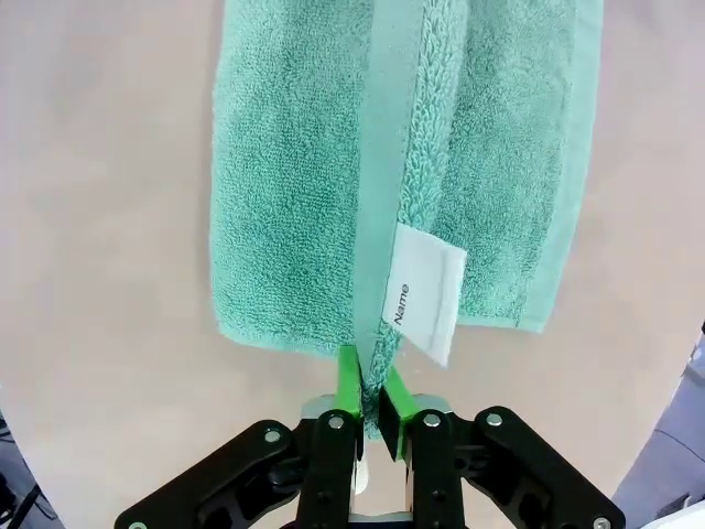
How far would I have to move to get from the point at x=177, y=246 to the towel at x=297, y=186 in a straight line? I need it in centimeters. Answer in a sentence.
The direct distance between the point at x=177, y=246 and the towel at x=297, y=186 works out to 7.7 cm.
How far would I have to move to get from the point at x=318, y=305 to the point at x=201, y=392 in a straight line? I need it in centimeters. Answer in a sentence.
The direct distance between the point at x=318, y=305 and the point at x=201, y=392 works out to 10.6 cm.
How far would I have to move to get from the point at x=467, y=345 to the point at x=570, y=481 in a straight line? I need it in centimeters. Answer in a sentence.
The direct distance between the point at x=467, y=345 and the point at x=570, y=481 works out to 14.7 cm.
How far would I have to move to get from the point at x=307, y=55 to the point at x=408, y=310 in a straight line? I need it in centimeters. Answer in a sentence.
The direct distance between the point at x=307, y=55 and the point at x=408, y=310 works out to 11.8 cm.
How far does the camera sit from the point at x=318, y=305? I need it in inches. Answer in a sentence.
The z-distance from the camera to the point at x=318, y=305 is 7.8 in.
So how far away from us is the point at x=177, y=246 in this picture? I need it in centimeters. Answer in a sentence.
Seen from the camera, the point at x=177, y=246 lies at a depth of 20.1 cm.
